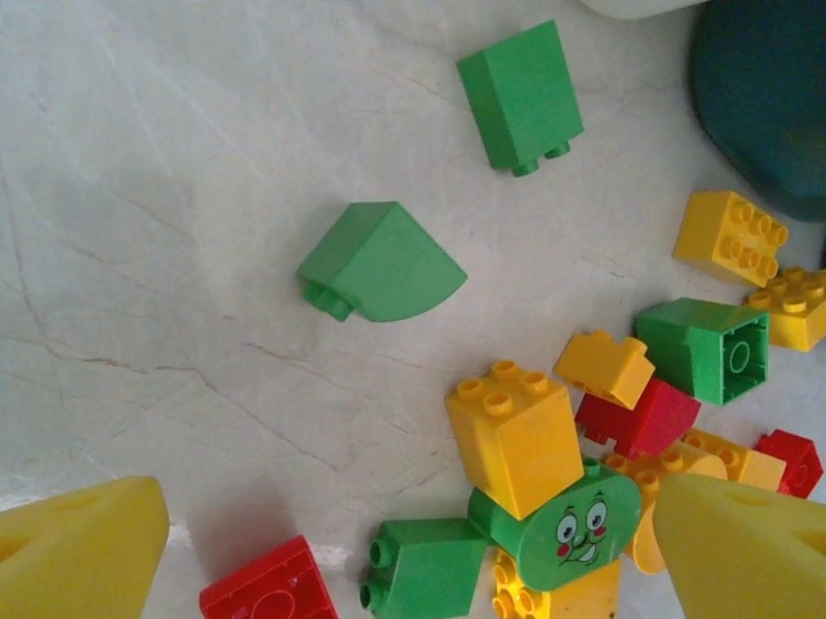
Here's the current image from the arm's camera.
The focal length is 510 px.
Q: For a viewer looking at a mirror reflection of this photo, which item sits on the right-hand side, the green face brick at (584,528) or the green lego at (377,265)? Answer in JSON.
A: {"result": "the green lego"}
Q: With y measured upward from the image's bottom edge, which of the green face brick at (584,528) or the green lego at (377,265) comes first when sorting by y ascending? Answer in JSON.
A: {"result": "the green face brick"}
Q: If the photo were rotated 180 degrees, which side of the green face brick at (584,528) would the green lego at (377,265) be on, left or right? Answer in JSON.
A: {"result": "right"}
